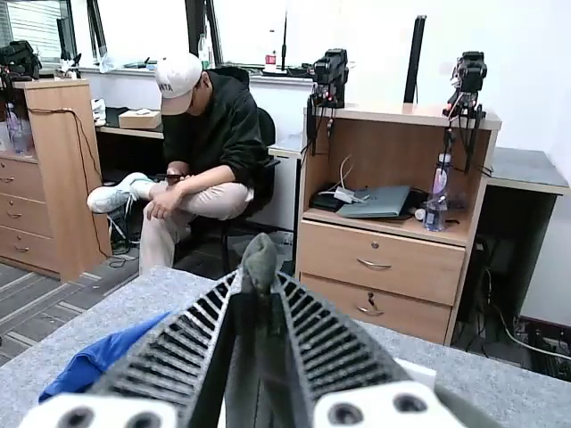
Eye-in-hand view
I'd like the distance from the camera to point column 431, row 34. Approximately 159 cm.
How far from the camera would you say point column 272, row 84 is? Approximately 198 cm.
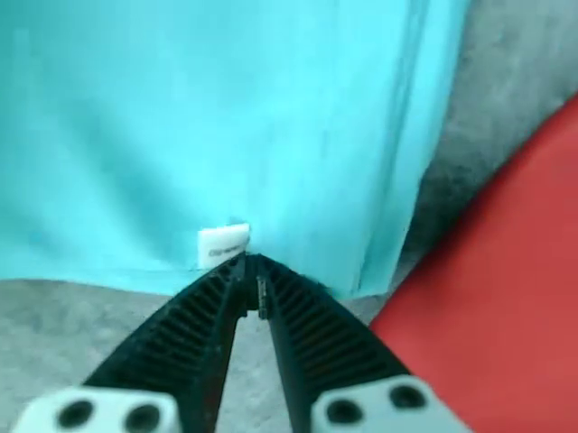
I'd like the distance from the camera to point column 285, row 119. Approximately 12 cm.
How far from the camera would you say point column 477, row 408 is? Approximately 14 cm.
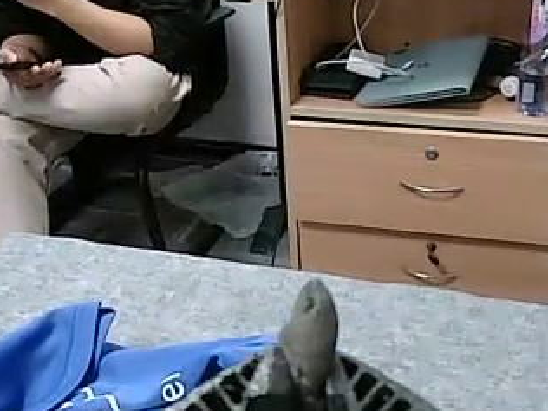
I'd like the distance from the camera to point column 358, row 65. Approximately 138 cm.
How far from the camera would you say point column 47, row 366 is? Approximately 59 cm.
